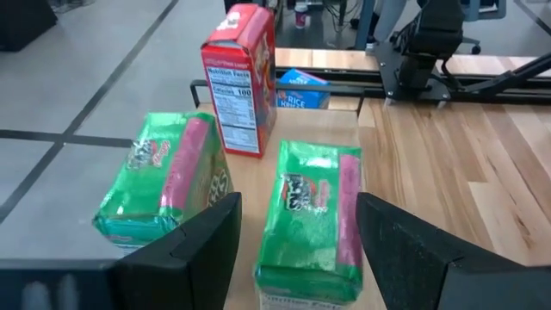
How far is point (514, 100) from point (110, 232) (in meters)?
0.72

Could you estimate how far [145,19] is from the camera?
282.1cm

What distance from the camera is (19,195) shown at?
4.848 feet

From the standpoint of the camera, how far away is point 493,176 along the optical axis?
0.45 metres

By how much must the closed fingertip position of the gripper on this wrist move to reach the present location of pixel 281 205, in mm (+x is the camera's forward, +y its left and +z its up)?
(9, 8, -1)

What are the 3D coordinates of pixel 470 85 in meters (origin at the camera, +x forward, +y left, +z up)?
(0.568, -0.398, 0.148)

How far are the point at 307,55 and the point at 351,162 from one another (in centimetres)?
62.2

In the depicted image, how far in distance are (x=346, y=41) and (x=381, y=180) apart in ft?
6.79

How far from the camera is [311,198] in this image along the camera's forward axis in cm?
12.0

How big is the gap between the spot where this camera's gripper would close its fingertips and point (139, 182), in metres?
0.07

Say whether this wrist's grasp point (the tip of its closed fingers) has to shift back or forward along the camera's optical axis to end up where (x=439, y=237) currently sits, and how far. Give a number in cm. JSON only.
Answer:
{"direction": "back", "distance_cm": 4.1}

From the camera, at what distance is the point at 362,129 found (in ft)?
1.74

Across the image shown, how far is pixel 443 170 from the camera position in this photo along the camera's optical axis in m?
0.46

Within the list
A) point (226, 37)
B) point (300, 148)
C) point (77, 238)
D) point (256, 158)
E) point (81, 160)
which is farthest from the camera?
point (81, 160)

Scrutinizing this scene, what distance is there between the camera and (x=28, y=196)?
1472 millimetres

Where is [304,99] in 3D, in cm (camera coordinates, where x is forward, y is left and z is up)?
(42.2, -4.1, 8.8)

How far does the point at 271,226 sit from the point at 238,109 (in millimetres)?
155

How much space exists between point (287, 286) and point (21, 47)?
3423mm

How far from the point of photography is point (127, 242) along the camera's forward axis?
0.12 meters

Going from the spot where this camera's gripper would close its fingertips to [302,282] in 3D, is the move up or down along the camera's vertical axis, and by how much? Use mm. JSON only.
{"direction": "down", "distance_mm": 26}

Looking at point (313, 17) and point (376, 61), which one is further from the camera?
point (313, 17)

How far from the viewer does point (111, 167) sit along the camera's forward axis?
1.59 m

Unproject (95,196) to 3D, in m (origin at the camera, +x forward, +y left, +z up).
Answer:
(1.463, 0.964, -0.208)

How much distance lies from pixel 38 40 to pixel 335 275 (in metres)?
3.52

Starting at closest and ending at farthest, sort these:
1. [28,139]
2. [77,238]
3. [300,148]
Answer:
[300,148]
[77,238]
[28,139]

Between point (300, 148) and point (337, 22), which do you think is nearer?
point (300, 148)

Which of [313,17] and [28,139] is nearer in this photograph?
[28,139]
